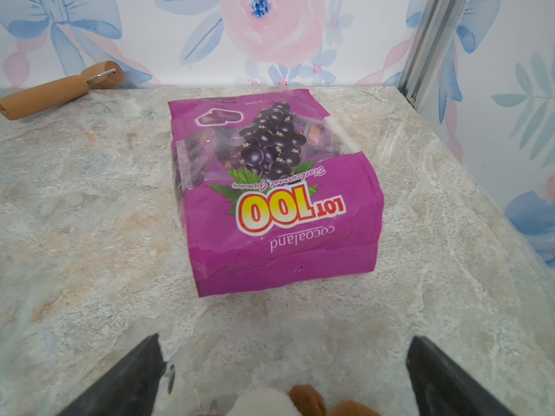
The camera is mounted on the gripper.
If the gripper were lined up over the wooden roller but meant to reach the purple snack packet at column 280, row 197, which way should it shift in the image, left or right? Answer: Right.
If a box is put right beside the wooden roller on its left-hand side in the picture, is it horizontally closer to the purple snack packet at column 280, row 197 than the wooden roller is? Answer: No.
Using a depth slice that isolates whichever of the wooden roller and the purple snack packet at column 280, row 197 is nearer, would the slice exclude the purple snack packet at column 280, row 197? Answer: No.
If a printer prints this photo starting from its bottom edge, which of the purple snack packet at column 280, row 197 or the wooden roller gets printed first? Answer: The purple snack packet.
Would a student be correct in claiming the camera is closer to the wooden roller than to the purple snack packet at column 280, row 197? Answer: No.
